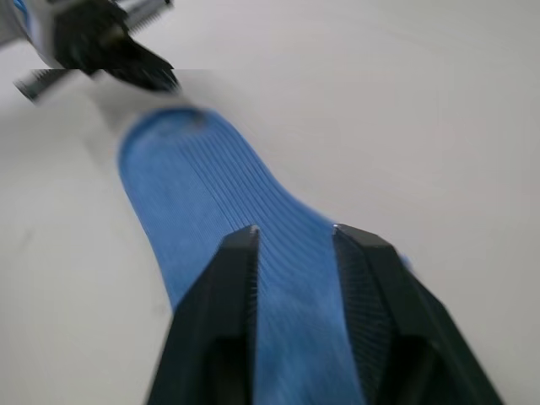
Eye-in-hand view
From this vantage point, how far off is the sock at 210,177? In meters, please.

0.20 m

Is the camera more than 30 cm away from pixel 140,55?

no

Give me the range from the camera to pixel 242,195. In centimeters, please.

19 cm

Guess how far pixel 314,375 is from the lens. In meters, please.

0.12 m

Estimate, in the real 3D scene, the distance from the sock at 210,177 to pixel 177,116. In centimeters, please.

8 cm

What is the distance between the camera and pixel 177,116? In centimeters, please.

25 cm

